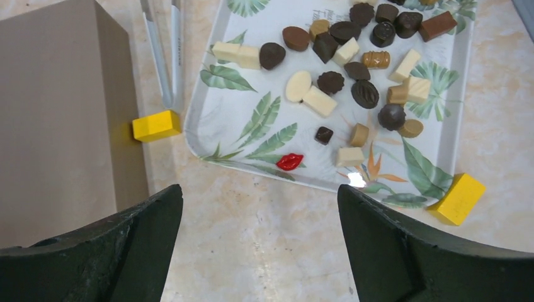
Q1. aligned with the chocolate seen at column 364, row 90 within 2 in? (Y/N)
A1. N.

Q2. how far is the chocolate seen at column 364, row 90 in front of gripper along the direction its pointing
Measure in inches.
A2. 6.8 in from the fingertips.

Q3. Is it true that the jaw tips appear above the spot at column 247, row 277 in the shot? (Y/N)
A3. Y.

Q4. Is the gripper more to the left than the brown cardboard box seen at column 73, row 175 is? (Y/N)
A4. N.

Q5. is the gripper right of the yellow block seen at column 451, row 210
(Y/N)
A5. N.

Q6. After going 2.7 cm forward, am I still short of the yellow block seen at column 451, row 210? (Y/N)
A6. Y.

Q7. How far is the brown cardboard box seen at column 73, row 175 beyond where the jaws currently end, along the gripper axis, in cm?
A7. It's 8.5 cm.

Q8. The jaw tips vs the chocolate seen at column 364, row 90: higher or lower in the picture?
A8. In the picture, the jaw tips appear lower than the chocolate seen at column 364, row 90.

